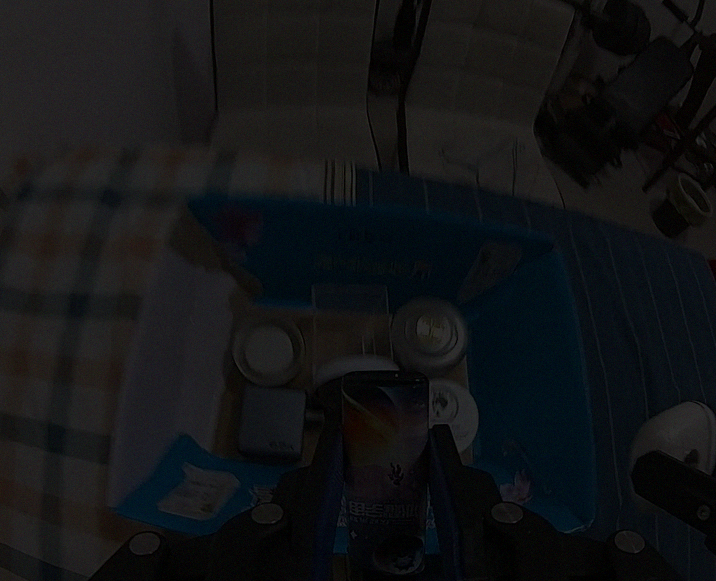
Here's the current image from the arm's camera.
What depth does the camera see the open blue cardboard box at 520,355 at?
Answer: around 13.5 in
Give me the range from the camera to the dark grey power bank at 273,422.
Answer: around 12.4 in
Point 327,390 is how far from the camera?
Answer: around 12.5 in
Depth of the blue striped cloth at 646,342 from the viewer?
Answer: around 17.1 in
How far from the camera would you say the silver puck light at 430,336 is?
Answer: around 13.4 in
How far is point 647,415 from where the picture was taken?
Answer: around 15.3 in
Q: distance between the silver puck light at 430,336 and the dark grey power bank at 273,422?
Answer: around 5.9 in
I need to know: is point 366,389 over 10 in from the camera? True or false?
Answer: false
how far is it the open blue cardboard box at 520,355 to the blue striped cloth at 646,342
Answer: around 9.8 in
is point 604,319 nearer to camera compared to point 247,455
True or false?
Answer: false
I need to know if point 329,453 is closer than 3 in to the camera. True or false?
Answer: false
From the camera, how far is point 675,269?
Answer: around 19.8 in
